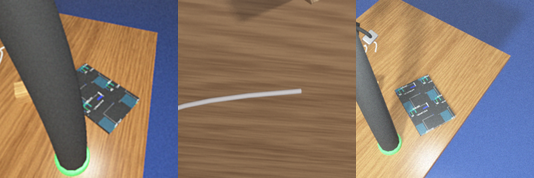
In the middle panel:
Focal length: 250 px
1. Can you tell how far pixel (291, 100) is from the camera? (in centimetres) Number only.
31.3
2. Report the point-to-point distance between pixel (350, 59) and pixel (291, 100). (in centimetres) Number only.
8.4
3. How far does pixel (232, 125) lie from the point of view of this shot? (in centimetres) Number only.
32.4
4. Pick the farther one: pixel (350, 59) or pixel (346, 129).
pixel (346, 129)
5. Depth estimate for pixel (231, 108), please. (in centimetres) Number only.
31.2
